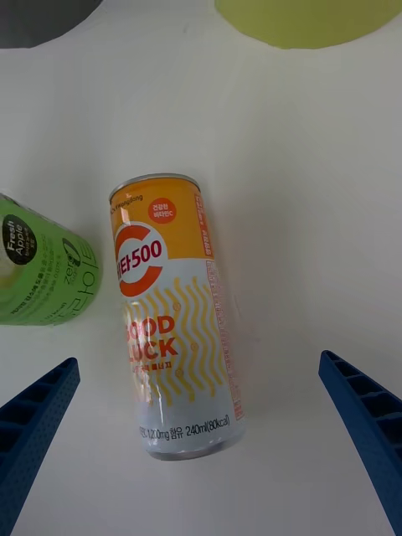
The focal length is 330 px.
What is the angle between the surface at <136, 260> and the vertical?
about 71°

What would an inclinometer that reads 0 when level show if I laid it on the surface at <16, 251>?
about 84°

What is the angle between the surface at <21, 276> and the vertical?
about 4°

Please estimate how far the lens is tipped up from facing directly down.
about 14°

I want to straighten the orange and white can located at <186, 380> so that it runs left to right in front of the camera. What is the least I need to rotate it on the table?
about 79°

